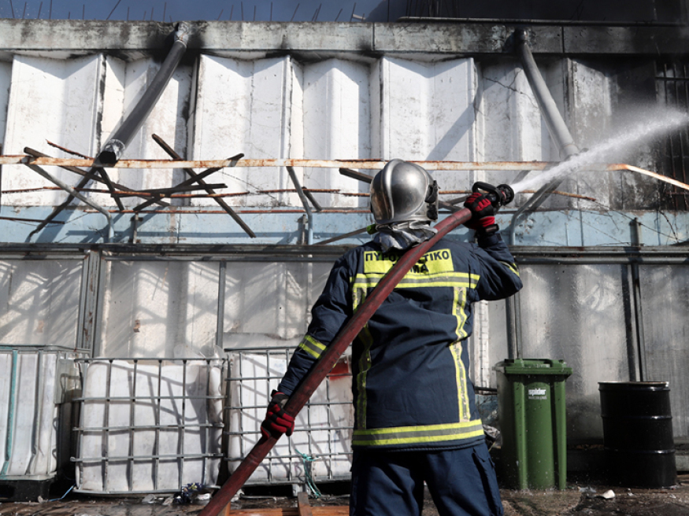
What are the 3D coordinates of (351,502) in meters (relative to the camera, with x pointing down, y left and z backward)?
(0.94, -0.03, -2.31)

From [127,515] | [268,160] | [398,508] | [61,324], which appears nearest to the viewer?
[398,508]

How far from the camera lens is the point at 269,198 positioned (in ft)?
27.1

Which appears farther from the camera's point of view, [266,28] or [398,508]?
[266,28]

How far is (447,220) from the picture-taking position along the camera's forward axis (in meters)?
2.74

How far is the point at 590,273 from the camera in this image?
747 centimetres

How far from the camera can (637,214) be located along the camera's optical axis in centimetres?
799

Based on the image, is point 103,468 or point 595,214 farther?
point 595,214

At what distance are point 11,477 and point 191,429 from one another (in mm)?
1597

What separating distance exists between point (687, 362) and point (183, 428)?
589 centimetres

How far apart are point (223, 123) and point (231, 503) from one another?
523 cm

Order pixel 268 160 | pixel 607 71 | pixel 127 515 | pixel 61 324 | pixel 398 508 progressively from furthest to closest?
pixel 607 71 > pixel 61 324 > pixel 268 160 > pixel 127 515 > pixel 398 508

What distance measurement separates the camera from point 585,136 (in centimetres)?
844

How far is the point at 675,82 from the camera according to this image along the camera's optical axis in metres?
8.79

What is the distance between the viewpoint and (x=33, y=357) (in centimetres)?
573

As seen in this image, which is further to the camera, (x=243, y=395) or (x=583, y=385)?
(x=583, y=385)

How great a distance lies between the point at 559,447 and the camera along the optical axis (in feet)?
19.5

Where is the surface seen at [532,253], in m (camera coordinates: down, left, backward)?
(-0.05, -2.37, -7.43)

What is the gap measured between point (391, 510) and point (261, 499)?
154 inches

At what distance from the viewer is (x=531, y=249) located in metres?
7.41

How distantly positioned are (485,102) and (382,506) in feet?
24.8

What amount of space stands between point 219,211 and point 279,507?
165 inches

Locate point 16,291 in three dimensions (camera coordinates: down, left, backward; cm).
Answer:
(42, 407, -761)
